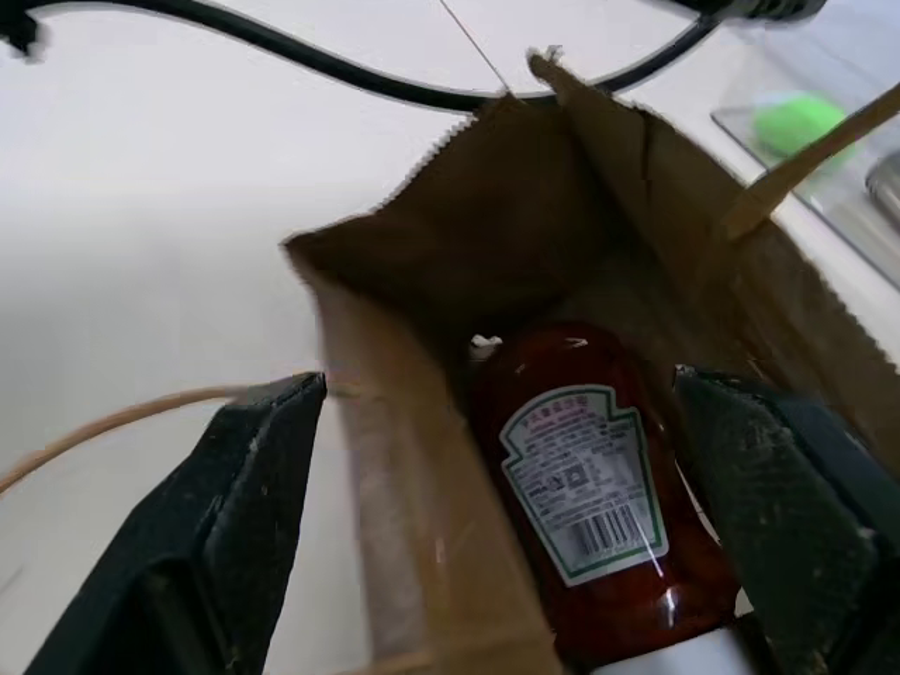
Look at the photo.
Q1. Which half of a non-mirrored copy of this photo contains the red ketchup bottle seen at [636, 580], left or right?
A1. right

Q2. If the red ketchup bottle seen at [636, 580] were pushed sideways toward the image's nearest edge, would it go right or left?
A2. right

